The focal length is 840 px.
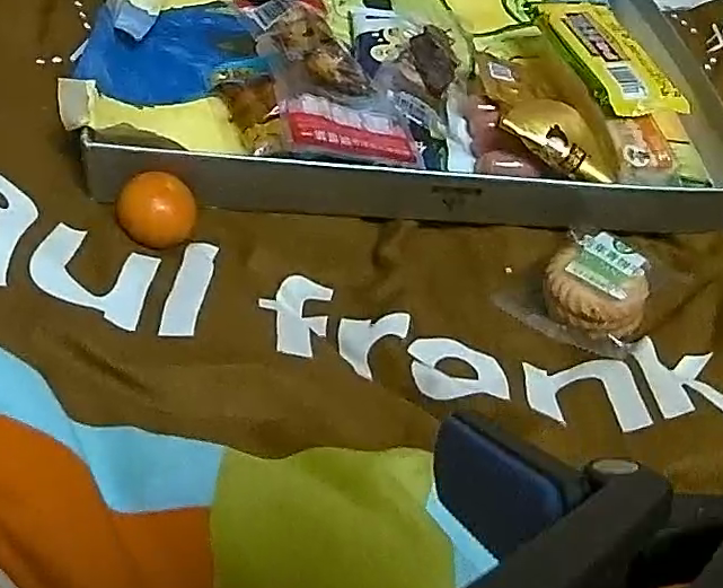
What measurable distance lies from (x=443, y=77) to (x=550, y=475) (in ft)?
1.137

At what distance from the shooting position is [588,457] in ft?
0.950

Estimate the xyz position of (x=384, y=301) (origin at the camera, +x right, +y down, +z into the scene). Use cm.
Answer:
(0.9, 0.3, 34.6)

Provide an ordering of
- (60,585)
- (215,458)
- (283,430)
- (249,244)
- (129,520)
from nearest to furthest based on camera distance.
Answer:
(60,585), (129,520), (215,458), (283,430), (249,244)

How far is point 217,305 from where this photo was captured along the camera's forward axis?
30.7 cm

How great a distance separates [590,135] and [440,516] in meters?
0.237

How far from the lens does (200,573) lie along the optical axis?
0.683 ft

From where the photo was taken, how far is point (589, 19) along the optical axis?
1.531ft

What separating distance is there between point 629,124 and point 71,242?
285 millimetres

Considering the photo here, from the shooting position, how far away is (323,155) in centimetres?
35.1

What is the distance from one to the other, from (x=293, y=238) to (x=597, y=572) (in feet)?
0.961

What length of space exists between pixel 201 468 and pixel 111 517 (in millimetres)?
31

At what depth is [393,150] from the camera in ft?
1.192

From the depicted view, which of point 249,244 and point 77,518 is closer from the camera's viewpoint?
point 77,518

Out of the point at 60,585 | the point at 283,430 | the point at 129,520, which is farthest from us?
the point at 283,430

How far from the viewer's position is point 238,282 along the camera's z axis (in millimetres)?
333

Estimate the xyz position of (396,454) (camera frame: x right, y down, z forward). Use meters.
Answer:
(0.011, 0.047, 0.245)

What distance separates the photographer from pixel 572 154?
1.297ft

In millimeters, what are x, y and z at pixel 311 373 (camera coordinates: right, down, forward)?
(-16, 27, 283)

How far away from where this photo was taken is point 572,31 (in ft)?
1.499

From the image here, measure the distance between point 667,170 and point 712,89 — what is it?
9.8cm

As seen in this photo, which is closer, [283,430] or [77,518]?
[77,518]

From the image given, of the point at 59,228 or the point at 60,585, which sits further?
the point at 59,228
